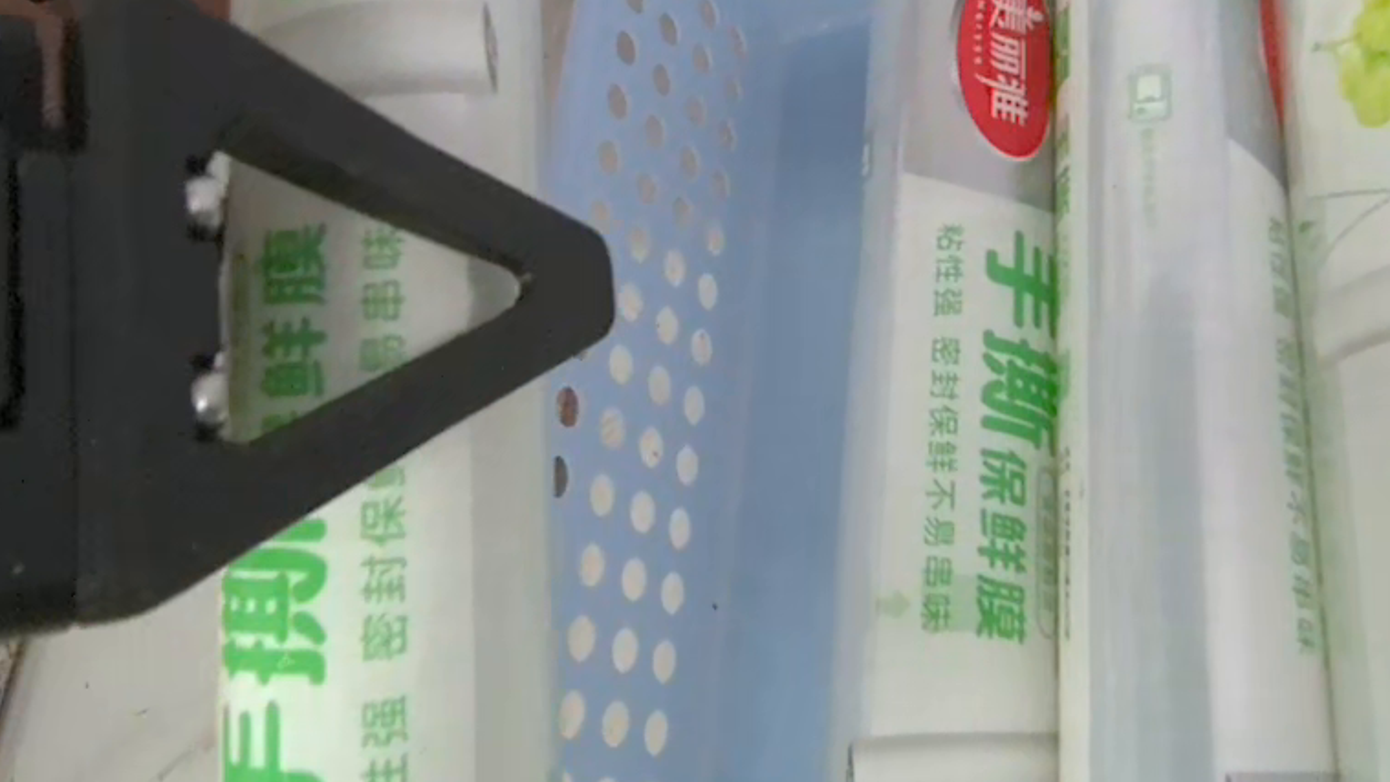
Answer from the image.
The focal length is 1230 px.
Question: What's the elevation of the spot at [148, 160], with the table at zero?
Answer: 20.5 cm

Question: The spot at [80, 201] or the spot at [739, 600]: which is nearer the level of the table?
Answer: The spot at [739, 600]

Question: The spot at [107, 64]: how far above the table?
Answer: 21.1 cm

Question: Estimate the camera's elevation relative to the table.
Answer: 27.8 cm

